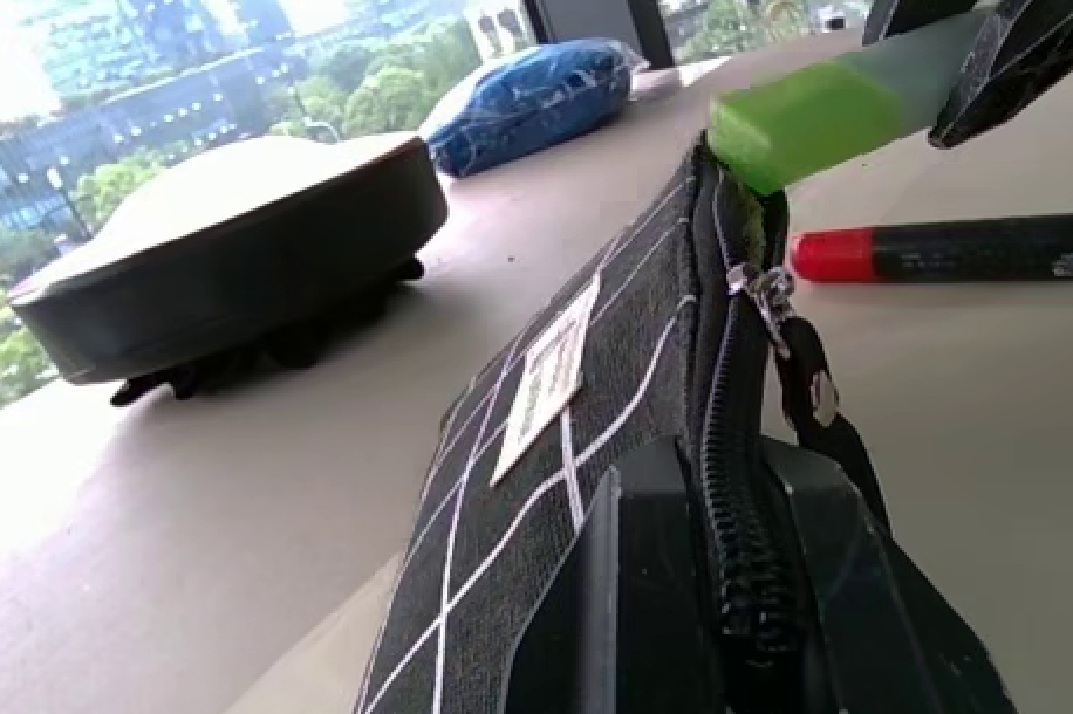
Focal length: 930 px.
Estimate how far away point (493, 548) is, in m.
0.147
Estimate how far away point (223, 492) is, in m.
0.312
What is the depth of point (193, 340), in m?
0.363
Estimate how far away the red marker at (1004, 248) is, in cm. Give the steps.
Real size: about 1.7 cm
Edge pixels: (1003, 218), (1007, 281)
Size in pixels = sqrt((1007 - 1003)^2 + (281 - 218)^2) = 63 px
Depth = focal length * real size / size in pixels = 930 * 1.7 / 63 = 25.1 cm
